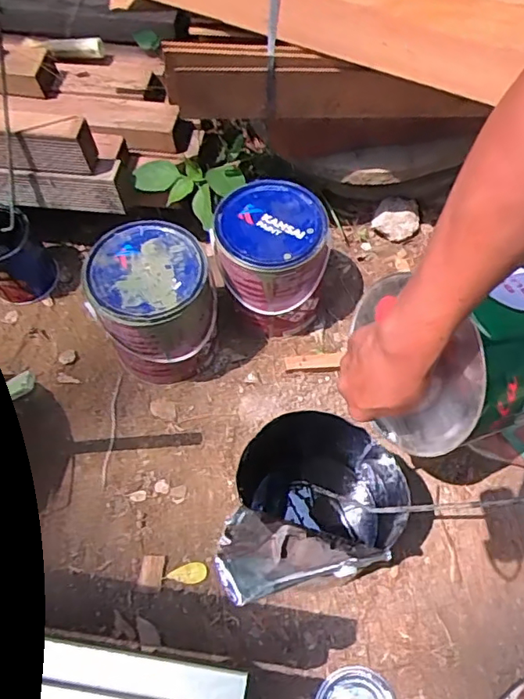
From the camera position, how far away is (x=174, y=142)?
3.099ft

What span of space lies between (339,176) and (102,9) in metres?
0.55

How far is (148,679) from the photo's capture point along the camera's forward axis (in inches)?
17.70

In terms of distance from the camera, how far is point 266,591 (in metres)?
0.52

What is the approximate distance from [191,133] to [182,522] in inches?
24.59

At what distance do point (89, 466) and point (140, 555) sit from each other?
0.520 ft

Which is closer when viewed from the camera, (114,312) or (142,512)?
(114,312)

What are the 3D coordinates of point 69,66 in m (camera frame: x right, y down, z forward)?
(-0.325, -0.482, 0.993)

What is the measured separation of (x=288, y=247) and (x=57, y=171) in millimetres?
359

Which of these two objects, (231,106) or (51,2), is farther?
(51,2)

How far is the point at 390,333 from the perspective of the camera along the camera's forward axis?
0.44 m

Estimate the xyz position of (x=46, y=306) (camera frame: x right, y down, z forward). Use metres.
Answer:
(-0.361, -0.072, 0.978)

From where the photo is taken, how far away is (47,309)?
0.98 meters

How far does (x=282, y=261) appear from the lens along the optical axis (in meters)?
0.77

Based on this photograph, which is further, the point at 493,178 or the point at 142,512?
the point at 142,512

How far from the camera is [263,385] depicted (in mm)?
899

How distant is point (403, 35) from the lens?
2.320 feet

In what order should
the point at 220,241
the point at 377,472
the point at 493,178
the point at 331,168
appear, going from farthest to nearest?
the point at 331,168 → the point at 220,241 → the point at 377,472 → the point at 493,178

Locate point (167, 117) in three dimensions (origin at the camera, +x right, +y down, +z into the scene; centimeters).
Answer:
(-14.9, -37.4, 92.3)

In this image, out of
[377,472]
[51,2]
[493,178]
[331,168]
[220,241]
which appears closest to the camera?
[493,178]

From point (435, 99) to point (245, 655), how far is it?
78.3 centimetres

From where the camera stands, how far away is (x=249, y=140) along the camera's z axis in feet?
3.51

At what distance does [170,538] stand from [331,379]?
34.5 cm
